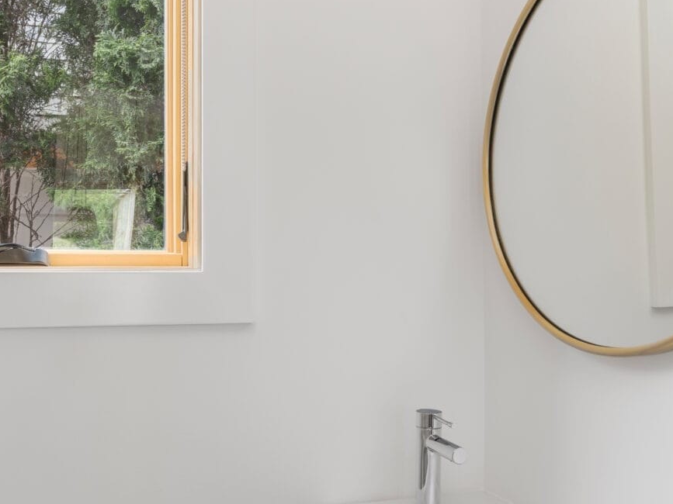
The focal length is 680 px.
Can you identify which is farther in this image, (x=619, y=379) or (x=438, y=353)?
(x=438, y=353)

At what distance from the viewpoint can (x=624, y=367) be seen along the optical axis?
3.40ft

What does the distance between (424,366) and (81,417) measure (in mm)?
643

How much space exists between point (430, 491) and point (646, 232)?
22.8 inches

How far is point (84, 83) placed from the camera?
1.25m

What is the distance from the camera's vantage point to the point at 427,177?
136cm

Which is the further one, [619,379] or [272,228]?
[272,228]

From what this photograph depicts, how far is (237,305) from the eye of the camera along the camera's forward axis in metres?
1.20

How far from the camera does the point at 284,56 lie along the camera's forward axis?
1277 mm

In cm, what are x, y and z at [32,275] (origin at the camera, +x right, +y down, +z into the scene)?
(-50, 4, 110)

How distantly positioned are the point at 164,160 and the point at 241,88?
0.20 metres

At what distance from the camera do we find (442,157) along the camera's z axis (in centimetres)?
137

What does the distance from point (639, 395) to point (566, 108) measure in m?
0.47

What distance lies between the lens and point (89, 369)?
1.13m

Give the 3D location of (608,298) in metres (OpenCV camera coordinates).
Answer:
(0.40, 0.07, 1.03)

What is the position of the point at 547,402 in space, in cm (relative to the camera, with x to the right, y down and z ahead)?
(37, 26, 120)

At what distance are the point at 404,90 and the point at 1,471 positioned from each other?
3.26 ft

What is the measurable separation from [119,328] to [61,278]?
13 cm

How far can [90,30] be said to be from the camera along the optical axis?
4.14ft

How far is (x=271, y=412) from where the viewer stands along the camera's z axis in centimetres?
123
